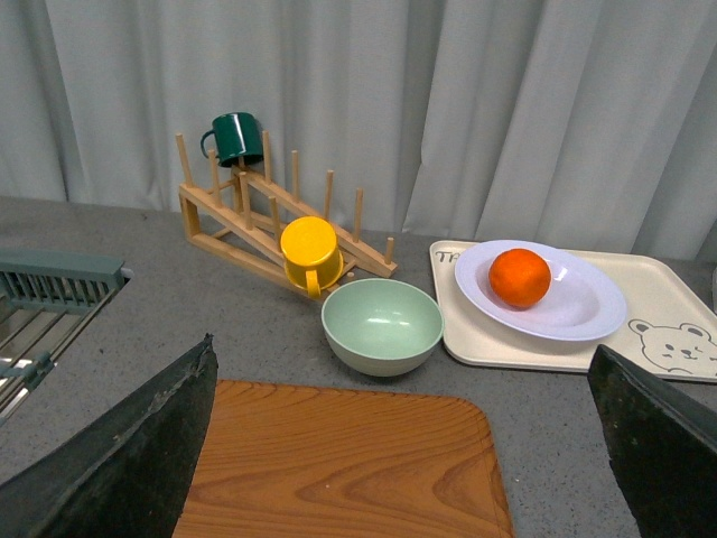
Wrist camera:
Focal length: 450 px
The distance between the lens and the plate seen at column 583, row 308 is 619 millimeters.
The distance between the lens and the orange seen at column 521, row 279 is 567 millimeters.
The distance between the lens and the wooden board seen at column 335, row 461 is 394 millimeters.
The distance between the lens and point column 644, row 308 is 635 millimeters.
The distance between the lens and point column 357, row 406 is 448 millimeters.
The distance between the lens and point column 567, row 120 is 645 millimeters.
